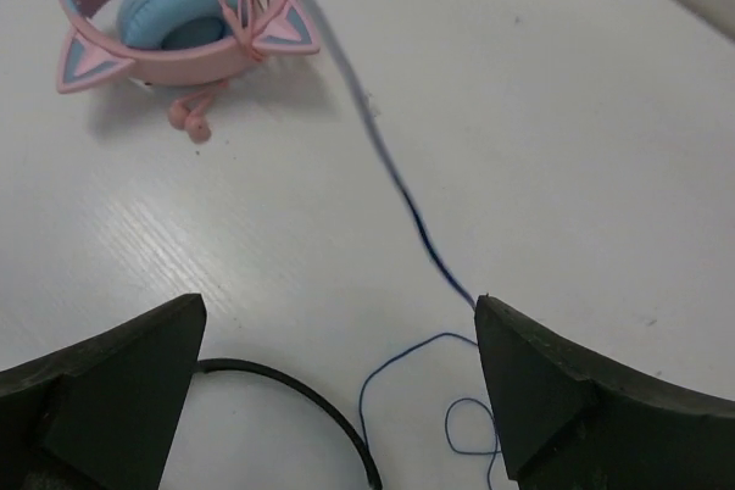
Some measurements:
The range from the camera to the teal ear cushion seen at (170, 11) is 29.9 cm.
In the photo, the teal ear cushion seen at (170, 11) is found to the left of the gripper.
